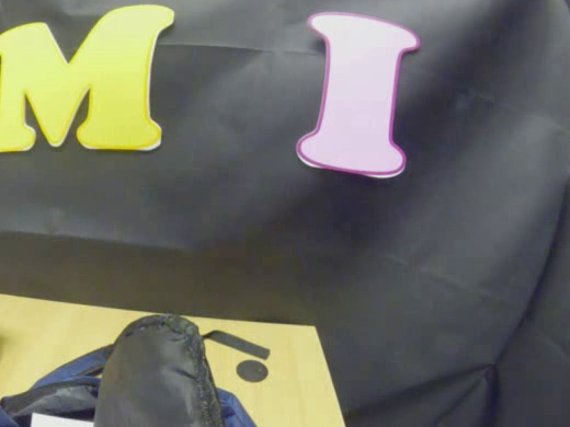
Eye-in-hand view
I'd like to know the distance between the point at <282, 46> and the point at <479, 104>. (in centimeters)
31.9 cm
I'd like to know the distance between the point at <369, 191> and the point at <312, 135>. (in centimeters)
13.1 cm
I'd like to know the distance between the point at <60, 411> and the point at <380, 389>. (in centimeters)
62.6 cm
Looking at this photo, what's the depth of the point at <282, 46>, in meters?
Roughly 0.503 m from the viewpoint.
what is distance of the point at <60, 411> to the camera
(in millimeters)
It's roughly 324 mm from the lens.
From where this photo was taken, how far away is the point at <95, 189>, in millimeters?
Around 564 mm.
